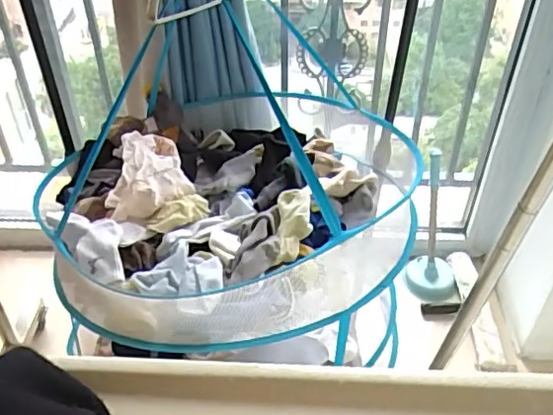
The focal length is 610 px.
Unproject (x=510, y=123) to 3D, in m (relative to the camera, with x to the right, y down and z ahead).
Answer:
(0.614, -0.224, 1.610)

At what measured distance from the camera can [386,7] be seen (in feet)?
4.770

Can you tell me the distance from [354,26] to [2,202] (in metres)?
1.267

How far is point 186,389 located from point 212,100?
2.992ft

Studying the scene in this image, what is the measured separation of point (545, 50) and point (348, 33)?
0.472 meters

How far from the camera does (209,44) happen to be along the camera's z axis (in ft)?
3.678

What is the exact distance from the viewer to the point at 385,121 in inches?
43.05

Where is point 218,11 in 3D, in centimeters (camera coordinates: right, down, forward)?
(-9.6, -32.5, 98.1)

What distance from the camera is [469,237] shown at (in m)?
1.802

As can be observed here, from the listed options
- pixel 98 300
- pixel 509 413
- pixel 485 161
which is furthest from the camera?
pixel 485 161

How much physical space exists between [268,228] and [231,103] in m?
0.453

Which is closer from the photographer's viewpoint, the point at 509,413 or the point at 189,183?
the point at 509,413

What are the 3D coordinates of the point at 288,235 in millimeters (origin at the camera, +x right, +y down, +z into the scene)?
(18, 42, 931)

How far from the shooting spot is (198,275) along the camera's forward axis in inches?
32.37

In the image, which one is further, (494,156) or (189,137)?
(494,156)

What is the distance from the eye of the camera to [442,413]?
0.454 meters

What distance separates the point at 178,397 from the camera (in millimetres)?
458

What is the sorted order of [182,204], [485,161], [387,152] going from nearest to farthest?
[182,204] < [387,152] < [485,161]

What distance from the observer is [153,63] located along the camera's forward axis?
3.997 ft

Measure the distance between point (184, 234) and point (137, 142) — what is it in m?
0.226

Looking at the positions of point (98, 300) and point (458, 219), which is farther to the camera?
point (458, 219)

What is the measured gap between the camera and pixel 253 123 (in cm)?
128.3

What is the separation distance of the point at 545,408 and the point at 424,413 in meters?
0.086
